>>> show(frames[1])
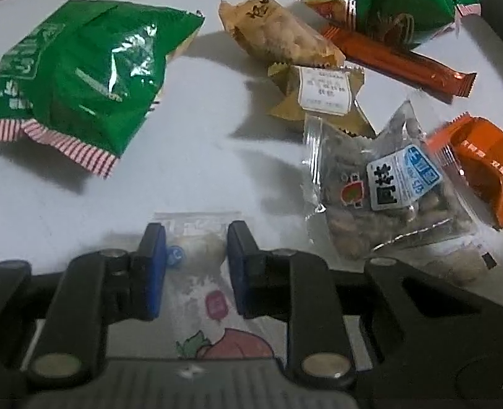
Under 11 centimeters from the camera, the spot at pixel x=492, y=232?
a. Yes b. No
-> b
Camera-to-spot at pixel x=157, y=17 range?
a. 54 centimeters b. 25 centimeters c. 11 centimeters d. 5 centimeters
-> b
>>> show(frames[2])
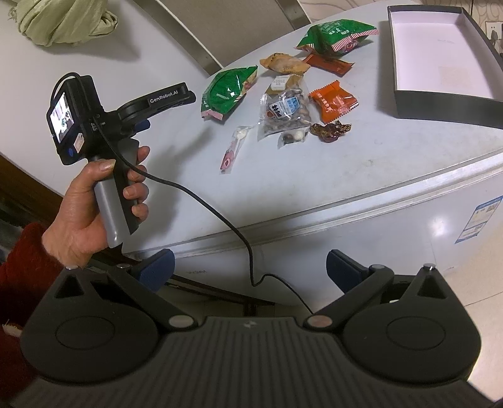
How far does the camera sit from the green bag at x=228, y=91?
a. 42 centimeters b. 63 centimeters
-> a
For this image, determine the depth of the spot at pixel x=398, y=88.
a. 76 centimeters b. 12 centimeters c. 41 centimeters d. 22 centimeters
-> d
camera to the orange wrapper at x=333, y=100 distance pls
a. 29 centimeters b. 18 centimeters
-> a
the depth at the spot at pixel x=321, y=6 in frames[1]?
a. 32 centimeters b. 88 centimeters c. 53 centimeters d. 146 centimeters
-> a
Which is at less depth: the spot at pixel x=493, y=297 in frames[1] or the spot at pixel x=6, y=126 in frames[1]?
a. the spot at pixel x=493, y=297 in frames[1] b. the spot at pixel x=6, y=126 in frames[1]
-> a
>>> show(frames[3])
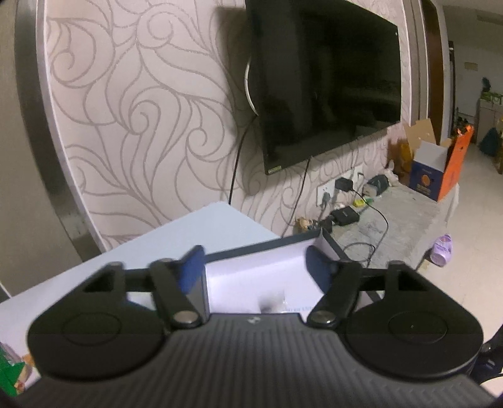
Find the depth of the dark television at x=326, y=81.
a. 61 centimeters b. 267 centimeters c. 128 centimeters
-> a
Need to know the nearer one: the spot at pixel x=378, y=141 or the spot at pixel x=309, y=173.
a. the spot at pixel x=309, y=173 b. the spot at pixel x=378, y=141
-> a
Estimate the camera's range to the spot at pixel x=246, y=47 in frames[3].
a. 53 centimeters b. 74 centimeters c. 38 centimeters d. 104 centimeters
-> a
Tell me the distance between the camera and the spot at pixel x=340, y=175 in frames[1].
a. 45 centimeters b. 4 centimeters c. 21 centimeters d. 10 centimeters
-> c
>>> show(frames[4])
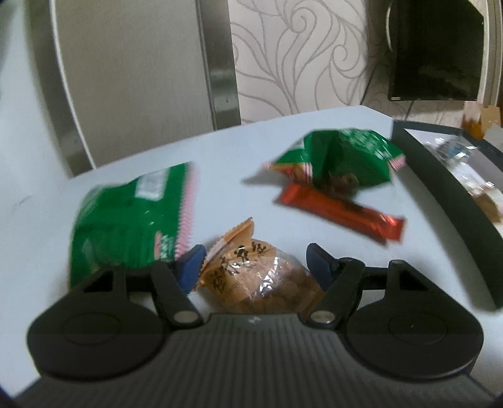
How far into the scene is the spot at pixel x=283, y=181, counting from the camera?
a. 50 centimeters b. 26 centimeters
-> b
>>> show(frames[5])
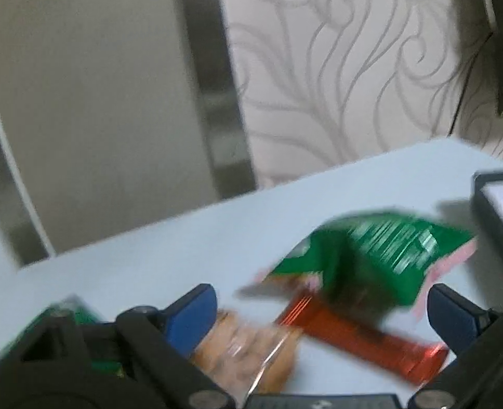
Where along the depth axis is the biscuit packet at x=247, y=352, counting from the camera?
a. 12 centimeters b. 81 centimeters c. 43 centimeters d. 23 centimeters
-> d
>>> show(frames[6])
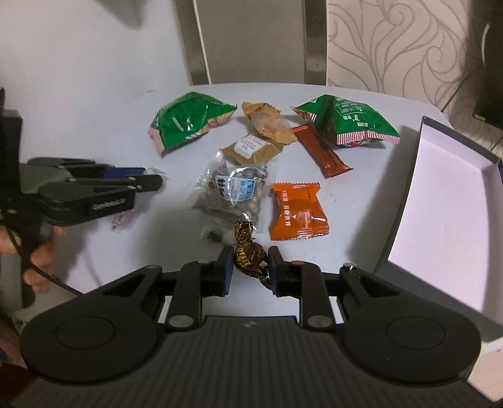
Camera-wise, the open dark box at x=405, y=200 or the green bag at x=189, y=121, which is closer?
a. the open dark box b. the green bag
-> a
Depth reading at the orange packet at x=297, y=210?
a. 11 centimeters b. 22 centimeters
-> b
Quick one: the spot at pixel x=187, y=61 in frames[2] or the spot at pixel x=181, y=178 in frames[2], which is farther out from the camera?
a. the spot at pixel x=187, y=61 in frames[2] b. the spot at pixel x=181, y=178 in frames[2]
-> a
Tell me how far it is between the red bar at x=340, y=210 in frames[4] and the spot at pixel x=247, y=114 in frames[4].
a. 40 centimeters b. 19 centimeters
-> a
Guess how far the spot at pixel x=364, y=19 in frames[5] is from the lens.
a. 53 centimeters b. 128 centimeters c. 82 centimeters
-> a
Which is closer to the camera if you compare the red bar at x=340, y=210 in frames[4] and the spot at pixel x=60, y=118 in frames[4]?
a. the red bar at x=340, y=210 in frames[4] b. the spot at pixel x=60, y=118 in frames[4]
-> a
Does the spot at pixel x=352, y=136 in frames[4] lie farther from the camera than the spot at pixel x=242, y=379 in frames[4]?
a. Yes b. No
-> a
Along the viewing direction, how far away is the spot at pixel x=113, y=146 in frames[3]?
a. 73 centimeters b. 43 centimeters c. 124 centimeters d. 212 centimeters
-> b
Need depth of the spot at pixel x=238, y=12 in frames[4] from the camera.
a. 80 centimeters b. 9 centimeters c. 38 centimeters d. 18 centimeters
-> c
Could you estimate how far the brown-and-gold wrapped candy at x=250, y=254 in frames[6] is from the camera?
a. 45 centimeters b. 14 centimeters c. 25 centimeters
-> b
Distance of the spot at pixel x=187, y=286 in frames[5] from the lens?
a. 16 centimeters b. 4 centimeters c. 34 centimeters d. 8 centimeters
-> c
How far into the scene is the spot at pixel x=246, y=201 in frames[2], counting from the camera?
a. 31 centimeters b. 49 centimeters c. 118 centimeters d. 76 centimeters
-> a
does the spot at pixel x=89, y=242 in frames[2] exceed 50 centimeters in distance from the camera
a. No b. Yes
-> a
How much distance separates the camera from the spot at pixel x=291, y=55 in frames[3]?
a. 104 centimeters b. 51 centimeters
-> b
